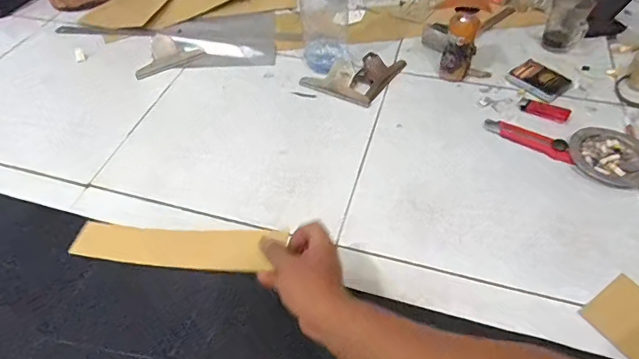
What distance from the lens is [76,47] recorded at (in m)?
0.898

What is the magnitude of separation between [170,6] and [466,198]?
775 mm

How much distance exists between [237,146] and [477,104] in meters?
0.418

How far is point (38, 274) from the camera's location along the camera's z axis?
0.568m

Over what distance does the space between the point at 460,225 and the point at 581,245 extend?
16.0cm

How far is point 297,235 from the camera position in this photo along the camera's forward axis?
479mm

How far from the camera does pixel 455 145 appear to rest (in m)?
0.692

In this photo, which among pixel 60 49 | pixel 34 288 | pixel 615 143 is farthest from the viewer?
pixel 60 49

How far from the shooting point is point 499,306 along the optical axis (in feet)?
1.716

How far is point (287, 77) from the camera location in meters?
0.817

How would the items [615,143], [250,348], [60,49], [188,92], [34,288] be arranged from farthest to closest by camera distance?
1. [60,49]
2. [188,92]
3. [615,143]
4. [34,288]
5. [250,348]

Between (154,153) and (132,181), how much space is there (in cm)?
5.8

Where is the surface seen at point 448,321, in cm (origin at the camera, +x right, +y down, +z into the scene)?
(15.5, 17.0, 51.8)

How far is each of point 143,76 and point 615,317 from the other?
83.6 centimetres

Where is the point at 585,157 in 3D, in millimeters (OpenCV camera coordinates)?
(395, -33, 641)

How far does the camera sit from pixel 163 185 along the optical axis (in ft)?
2.192

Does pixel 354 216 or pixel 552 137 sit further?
pixel 552 137

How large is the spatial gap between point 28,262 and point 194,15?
0.647 m

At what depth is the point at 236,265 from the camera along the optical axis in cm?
51.3

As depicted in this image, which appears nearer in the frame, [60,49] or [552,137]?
[552,137]

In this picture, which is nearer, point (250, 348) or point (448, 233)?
point (250, 348)

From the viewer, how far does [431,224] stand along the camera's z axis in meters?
0.612

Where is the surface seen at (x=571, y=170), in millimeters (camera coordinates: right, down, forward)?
(367, -13, 630)
